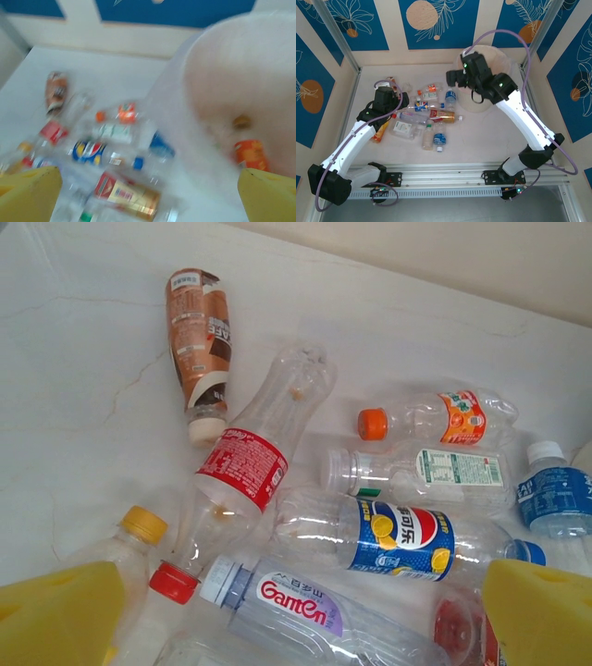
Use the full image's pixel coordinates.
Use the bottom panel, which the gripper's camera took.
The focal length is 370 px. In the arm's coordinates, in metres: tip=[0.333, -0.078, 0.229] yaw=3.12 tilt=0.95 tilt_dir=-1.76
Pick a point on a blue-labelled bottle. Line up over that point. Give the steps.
Blue-labelled bottle: pixel (555, 500)
Going straight down, the gripper lands at: (244, 611)
Gap right in the picture ≈ 0.267 m
Gap up in the picture ≈ 0.091 m
Picture right, in the arm's axes = (cos(yaw), sin(yaw)) = (cos(3.12), sin(3.12)) = (-1.000, 0.022)
Picture up, in the arm's axes = (-sin(yaw), cos(yaw)) = (-0.022, -1.000)
Move = gap right × picture right + gap up × picture up = 0.267 × (-1.000, 0.022) + 0.091 × (-0.022, -1.000) = (-0.269, -0.085) m
Goal = tip + move = (0.333, -0.078) + (-0.269, -0.085) = (0.064, -0.163) m
Distance to move = √((-0.269)² + (-0.085)²) = 0.282 m
Lined up before the move (within 0.02 m)? 0.282 ≥ 0.02, so no
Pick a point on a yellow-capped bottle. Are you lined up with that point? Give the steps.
Yellow-capped bottle: pixel (129, 547)
Going straight down, the gripper lands at: (244, 611)
Gap right in the picture ≈ -0.080 m
Gap up in the picture ≈ 0.040 m
Picture right, in the arm's axes = (cos(yaw), sin(yaw)) = (cos(3.12), sin(3.12)) = (-1.000, 0.022)
Picture up, in the arm's axes = (-sin(yaw), cos(yaw)) = (-0.022, -1.000)
Move = gap right × picture right + gap up × picture up = -0.080 × (-1.000, 0.022) + 0.040 × (-0.022, -1.000) = (0.079, -0.042) m
Goal = tip + move = (0.333, -0.078) + (0.079, -0.042) = (0.412, -0.120) m
Distance to move = √(0.079² + (-0.042)²) = 0.089 m
Lined up (within 0.02 m)? 0.089 ≥ 0.02, so no
